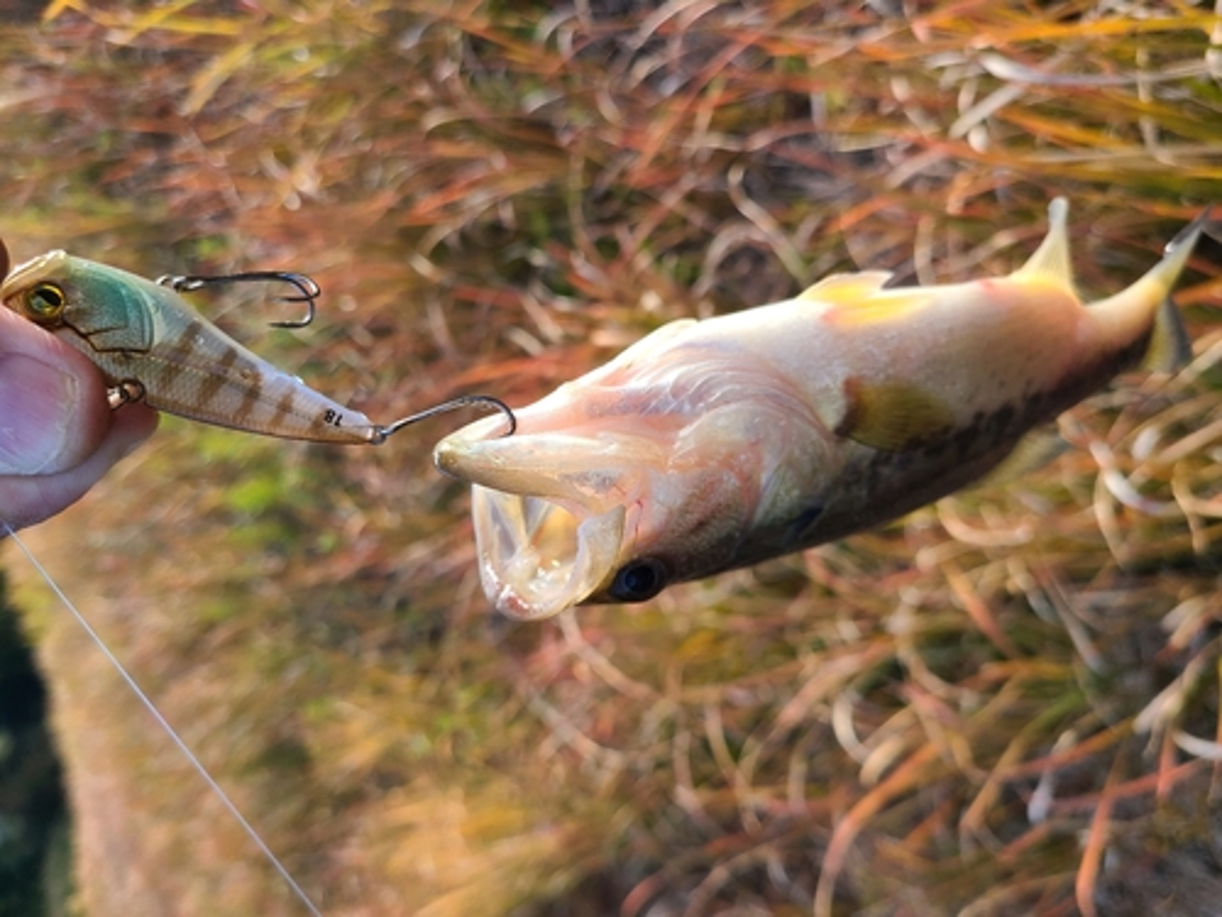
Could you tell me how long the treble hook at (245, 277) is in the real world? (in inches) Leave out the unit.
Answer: 0.9
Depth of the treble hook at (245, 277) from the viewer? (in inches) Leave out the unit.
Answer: 7.6
